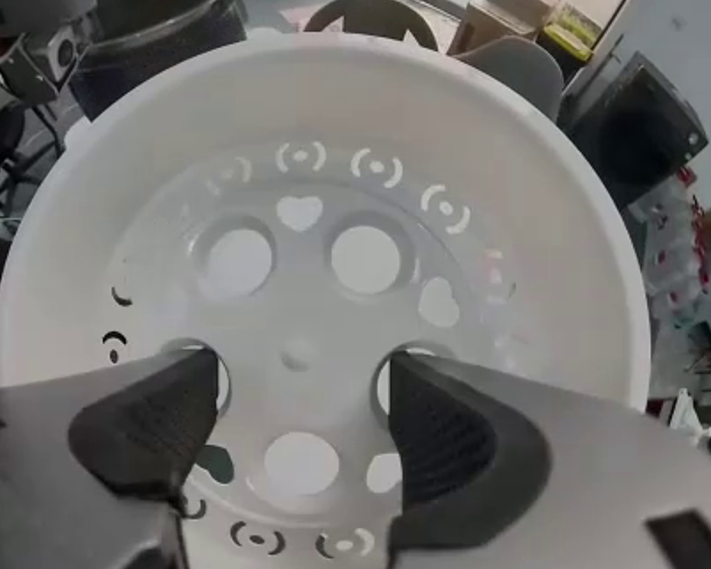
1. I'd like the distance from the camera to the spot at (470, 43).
Around 172.7 centimetres.
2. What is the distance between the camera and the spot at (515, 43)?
Around 68.0 centimetres.
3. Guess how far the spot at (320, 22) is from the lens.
Around 81.9 centimetres.
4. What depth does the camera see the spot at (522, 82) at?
Around 76.6 centimetres.
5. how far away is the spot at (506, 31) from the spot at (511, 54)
Around 148.0 centimetres.
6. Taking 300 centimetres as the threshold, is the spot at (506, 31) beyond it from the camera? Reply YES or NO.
NO.
